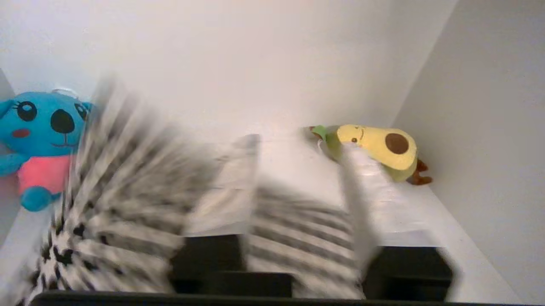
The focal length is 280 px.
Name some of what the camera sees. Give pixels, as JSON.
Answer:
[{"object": "blue toy", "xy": [41, 140]}]

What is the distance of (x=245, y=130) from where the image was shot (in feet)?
1.893

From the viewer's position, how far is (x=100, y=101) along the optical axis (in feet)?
1.469

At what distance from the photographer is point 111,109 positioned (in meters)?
0.458

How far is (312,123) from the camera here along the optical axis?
0.628 meters

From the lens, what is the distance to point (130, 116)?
1.563 ft

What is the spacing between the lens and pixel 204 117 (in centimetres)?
52.9
